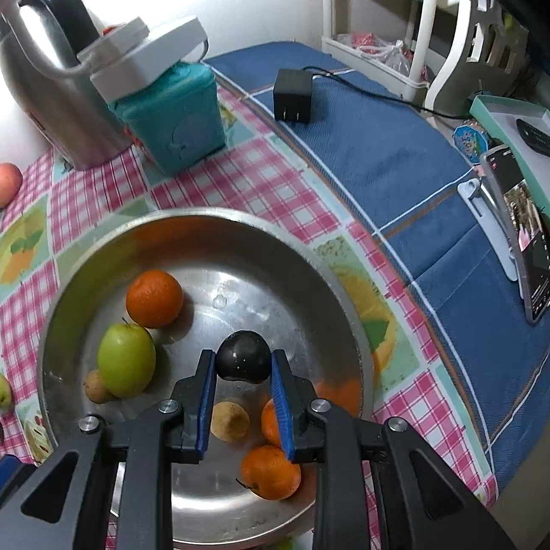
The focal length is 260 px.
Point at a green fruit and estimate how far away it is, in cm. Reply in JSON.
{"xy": [127, 356], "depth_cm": 14.3}
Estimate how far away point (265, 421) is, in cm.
13.6
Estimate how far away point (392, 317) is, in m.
0.16
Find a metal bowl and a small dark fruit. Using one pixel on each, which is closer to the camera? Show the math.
Metal bowl: pixel (244, 273), depth ~ 18.1 cm
Small dark fruit: pixel (244, 356), depth ~ 11.1 cm
Comparison: 11.1 < 18.1
Answer: small dark fruit
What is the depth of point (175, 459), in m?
0.07
